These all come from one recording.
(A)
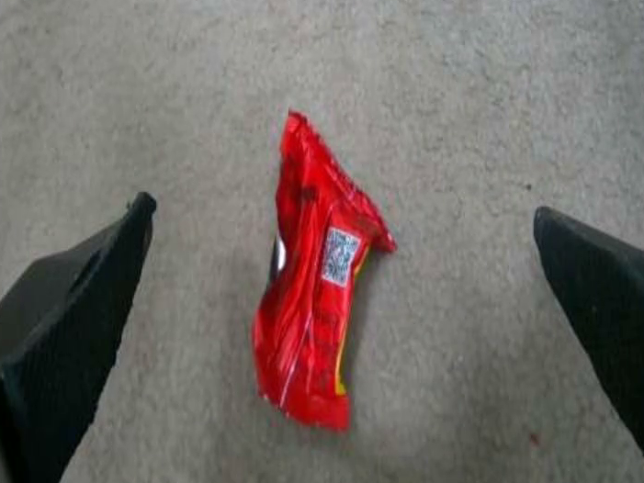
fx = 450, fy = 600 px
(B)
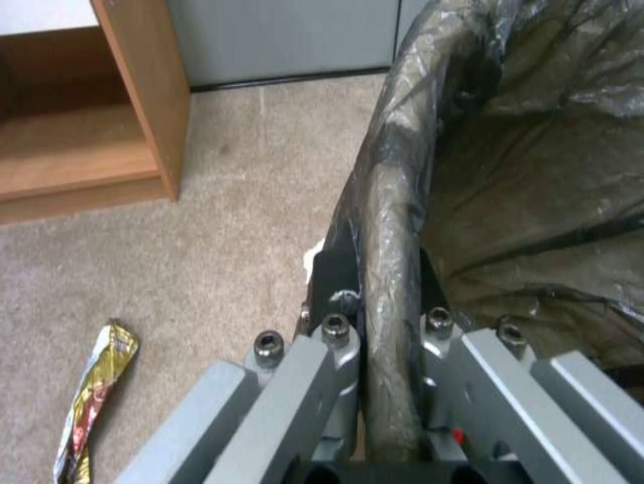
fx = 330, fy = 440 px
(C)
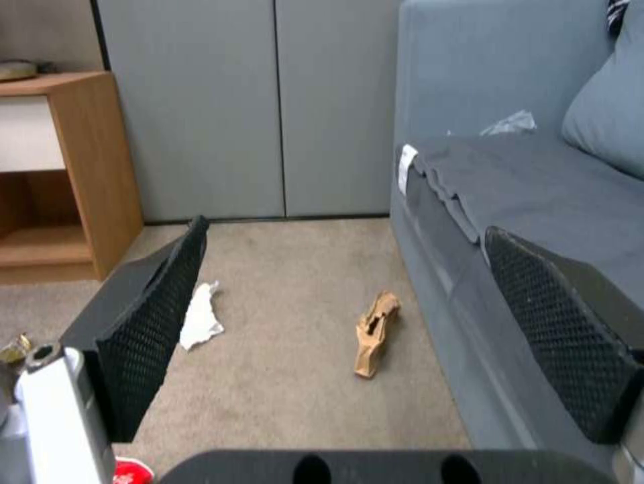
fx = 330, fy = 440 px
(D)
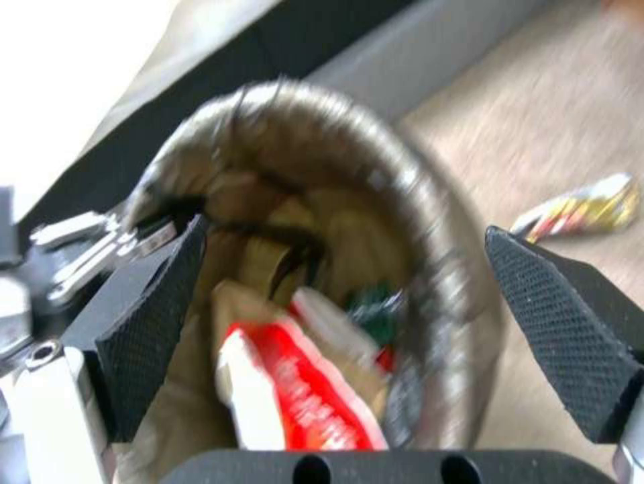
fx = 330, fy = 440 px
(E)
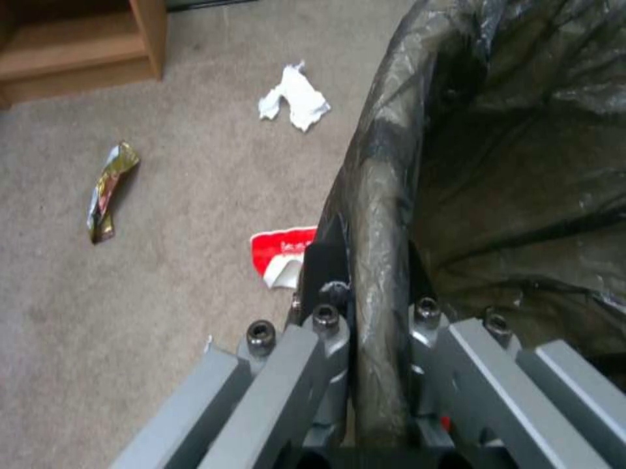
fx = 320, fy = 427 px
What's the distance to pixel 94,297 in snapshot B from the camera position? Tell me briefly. Its depth is about 56.5 cm.
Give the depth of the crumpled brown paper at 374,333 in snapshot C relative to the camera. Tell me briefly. It's about 69.6 cm away.
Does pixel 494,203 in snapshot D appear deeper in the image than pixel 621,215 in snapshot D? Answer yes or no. Yes
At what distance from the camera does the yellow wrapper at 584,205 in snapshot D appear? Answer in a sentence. The camera is 50.4 cm from the yellow wrapper at 584,205 in snapshot D.
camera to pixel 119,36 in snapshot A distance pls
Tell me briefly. Looks like 19.6 cm.
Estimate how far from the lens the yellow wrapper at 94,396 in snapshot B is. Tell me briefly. Its depth is about 44.4 cm.
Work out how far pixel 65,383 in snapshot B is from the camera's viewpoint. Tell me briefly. Somewhere near 49.1 cm.
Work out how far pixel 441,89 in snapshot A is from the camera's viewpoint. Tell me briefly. Depth: 17.6 cm.
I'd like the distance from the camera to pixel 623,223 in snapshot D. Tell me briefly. Somewhere near 48.6 cm.
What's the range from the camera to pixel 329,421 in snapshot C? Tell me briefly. I'd say 60.5 cm.
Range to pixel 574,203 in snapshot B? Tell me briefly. The camera is 22.4 cm from pixel 574,203 in snapshot B.
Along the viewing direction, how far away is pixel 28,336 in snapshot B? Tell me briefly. It's roughly 53.0 cm from the lens.
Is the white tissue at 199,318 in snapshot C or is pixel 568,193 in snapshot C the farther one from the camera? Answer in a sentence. My answer is the white tissue at 199,318 in snapshot C.
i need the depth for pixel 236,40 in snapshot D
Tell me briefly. Maybe 59.5 cm.
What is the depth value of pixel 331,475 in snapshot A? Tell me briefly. 14.1 cm from the camera.
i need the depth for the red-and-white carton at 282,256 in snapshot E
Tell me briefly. It's roughly 51.9 cm from the lens.
